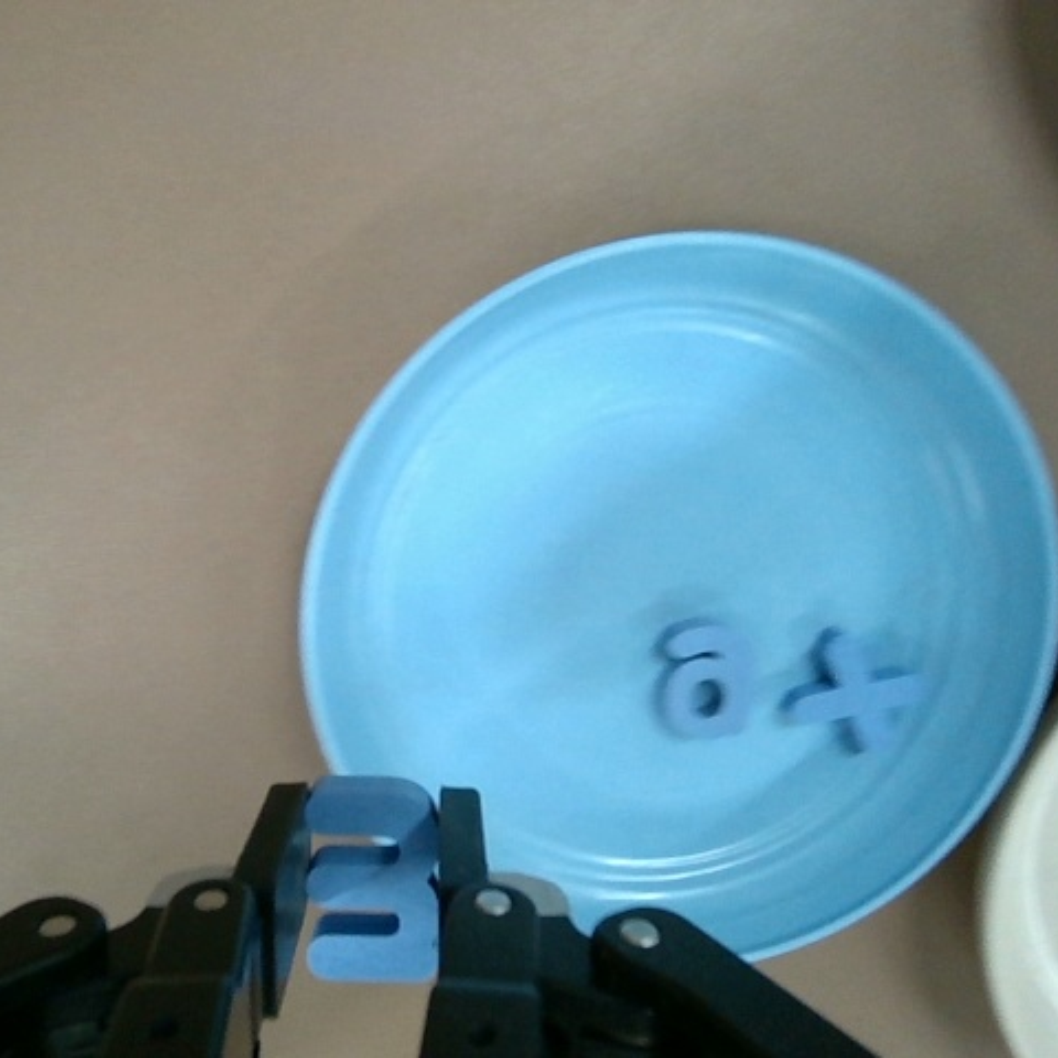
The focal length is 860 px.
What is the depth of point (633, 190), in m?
0.226
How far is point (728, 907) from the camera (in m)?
0.245
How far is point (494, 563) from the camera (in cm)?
23.7
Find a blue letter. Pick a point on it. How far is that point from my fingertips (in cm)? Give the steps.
Where the fingertips would meet: pixel (372, 861), depth ≈ 16.4 cm
Blue letter: pixel (371, 878), depth ≈ 14.8 cm
Forward = object depth − fingertip depth = 14.8 − 16.4 = -1.6 cm
Right of the fingertips ≈ 0.1 cm
Down from the fingertips ≈ -0.3 cm
Straight-line distance = √(forward² + right² + down²) = √((-1.6)² + 0.1² + (-0.3)²) = 1.6 cm
